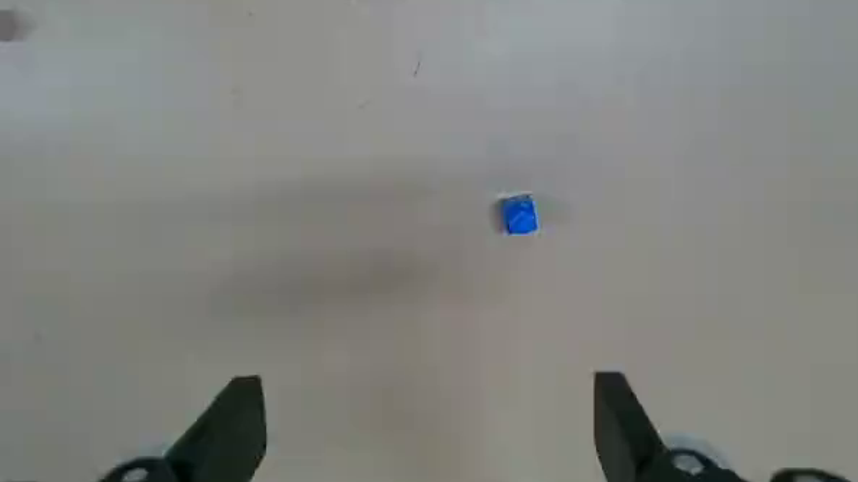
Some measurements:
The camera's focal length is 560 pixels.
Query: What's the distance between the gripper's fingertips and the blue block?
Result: 16.9 in.
